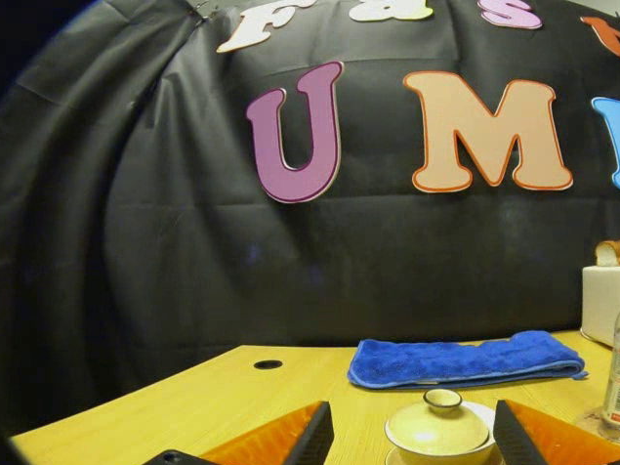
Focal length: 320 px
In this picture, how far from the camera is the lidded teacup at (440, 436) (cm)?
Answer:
13.9 cm.
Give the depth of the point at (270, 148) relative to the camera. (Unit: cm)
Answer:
Somewhere near 67.5 cm.
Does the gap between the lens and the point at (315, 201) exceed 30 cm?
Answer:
Yes
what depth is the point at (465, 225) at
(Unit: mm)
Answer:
It's about 537 mm away.
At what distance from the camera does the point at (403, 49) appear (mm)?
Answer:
I'd say 613 mm.
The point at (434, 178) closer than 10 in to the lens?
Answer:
No
